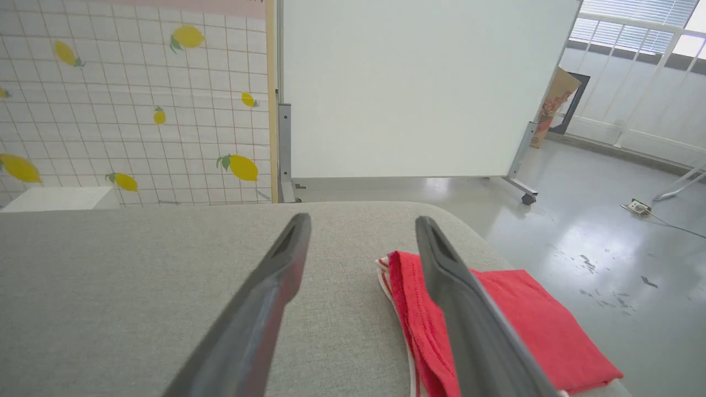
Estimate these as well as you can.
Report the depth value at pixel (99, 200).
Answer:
roughly 28.6 in
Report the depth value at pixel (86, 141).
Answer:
roughly 28.1 in
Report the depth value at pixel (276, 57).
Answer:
roughly 31.9 in
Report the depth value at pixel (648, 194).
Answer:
roughly 63.9 in
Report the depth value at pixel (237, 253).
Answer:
roughly 12.1 in
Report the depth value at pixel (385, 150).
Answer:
roughly 46.5 in
